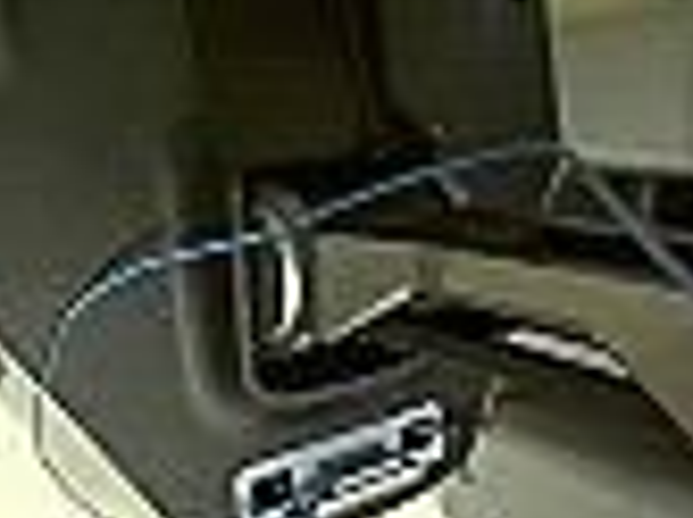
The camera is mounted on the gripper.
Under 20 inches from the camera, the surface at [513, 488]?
no
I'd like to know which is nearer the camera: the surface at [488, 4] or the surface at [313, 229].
surface at [313, 229]
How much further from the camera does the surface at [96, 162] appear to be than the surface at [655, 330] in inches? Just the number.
7.6
